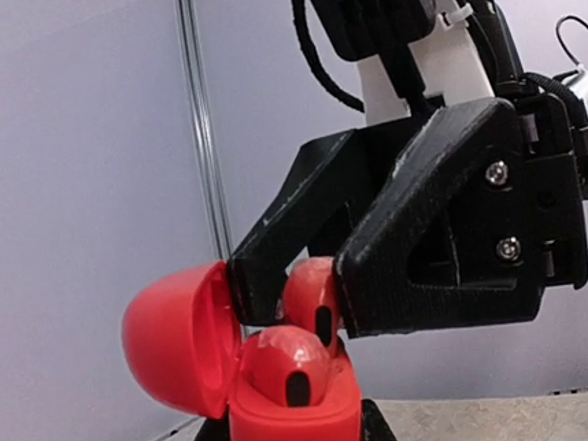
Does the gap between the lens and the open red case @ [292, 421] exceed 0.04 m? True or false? True.
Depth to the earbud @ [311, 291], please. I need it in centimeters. About 8.7 cm.
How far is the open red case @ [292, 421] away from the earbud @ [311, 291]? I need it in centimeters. About 2.8 cm.
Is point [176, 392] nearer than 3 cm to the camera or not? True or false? False.
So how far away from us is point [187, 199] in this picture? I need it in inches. About 39.0 in.
